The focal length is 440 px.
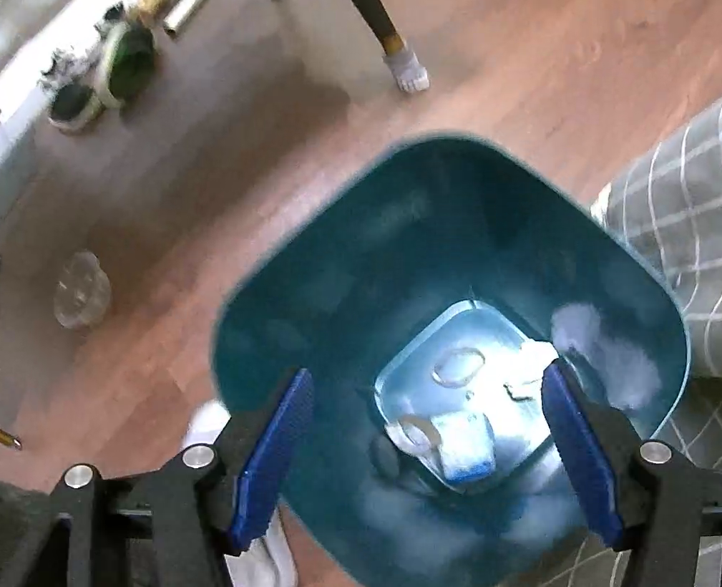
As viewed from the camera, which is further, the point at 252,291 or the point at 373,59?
the point at 373,59

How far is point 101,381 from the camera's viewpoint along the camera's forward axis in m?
0.654

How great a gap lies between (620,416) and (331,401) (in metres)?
0.350

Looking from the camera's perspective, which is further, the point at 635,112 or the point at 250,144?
the point at 250,144

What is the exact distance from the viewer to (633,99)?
51.5cm

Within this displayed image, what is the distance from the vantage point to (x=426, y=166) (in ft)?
0.905

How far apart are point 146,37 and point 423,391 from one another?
108.2cm

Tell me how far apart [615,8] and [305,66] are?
1.944 ft

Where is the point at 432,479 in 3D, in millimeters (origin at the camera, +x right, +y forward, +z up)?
(70, 438, -201)

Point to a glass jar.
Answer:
(82, 288)

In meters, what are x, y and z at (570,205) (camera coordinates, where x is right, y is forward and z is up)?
(0.113, 0.215, 0.047)

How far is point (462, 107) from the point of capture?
0.598 metres

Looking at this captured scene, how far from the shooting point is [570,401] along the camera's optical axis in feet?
0.285

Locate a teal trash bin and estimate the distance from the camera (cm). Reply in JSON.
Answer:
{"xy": [313, 285], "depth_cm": 31.0}

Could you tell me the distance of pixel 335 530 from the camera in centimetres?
22.5

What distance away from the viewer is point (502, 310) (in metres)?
0.471

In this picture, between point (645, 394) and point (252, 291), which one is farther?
point (252, 291)

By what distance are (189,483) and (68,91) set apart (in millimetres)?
1309

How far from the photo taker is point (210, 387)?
584mm
